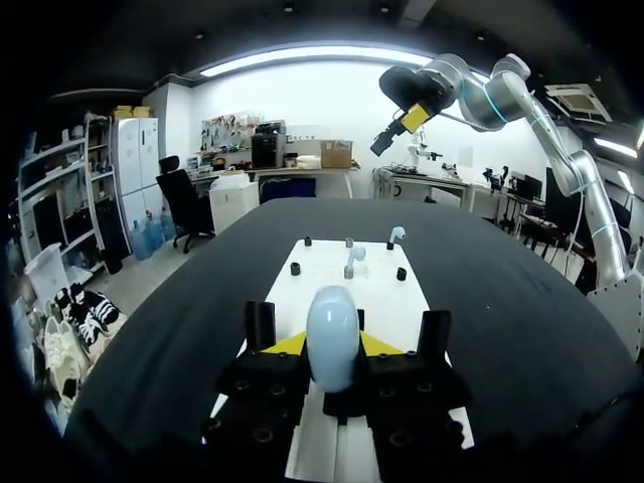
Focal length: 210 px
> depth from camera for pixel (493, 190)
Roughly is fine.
2.3 metres.
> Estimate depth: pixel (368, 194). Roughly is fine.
3.0 metres.
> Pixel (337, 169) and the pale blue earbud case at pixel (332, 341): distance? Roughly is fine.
2.4 metres.
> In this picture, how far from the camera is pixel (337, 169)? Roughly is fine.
2.3 metres.
